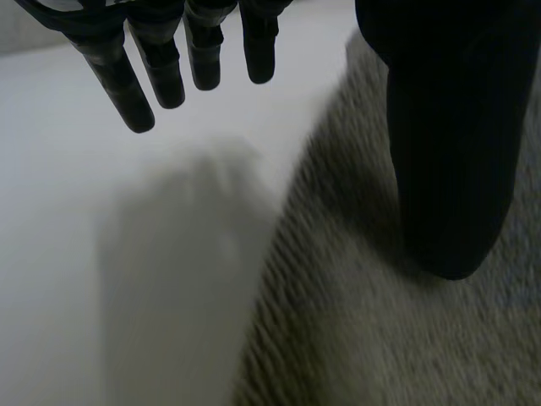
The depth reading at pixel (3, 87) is 384 mm.
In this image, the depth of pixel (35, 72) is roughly 424 mm.
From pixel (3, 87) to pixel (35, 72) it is 54 mm.
